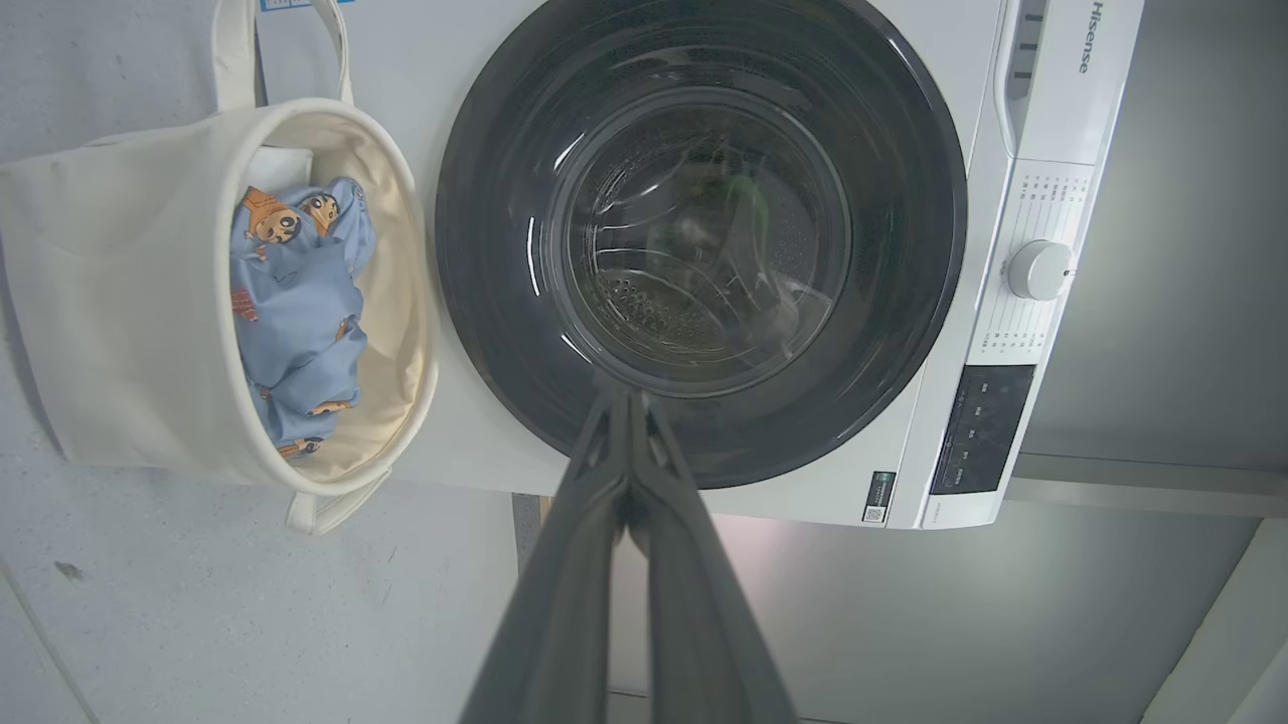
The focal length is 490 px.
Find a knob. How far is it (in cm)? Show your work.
Location: (1039, 269)
Edges: (1007, 264), (1067, 275)
Span in pixels = sqrt((1067 - 1007)^2 + (275 - 264)^2) = 61 px
Real span ≈ 5.4 cm
Distance = focal length * real span / span in pixels = 490 * 5.4 / 61 = 43.4 cm
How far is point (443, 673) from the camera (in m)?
1.066
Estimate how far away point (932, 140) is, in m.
0.411
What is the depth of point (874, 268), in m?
0.466
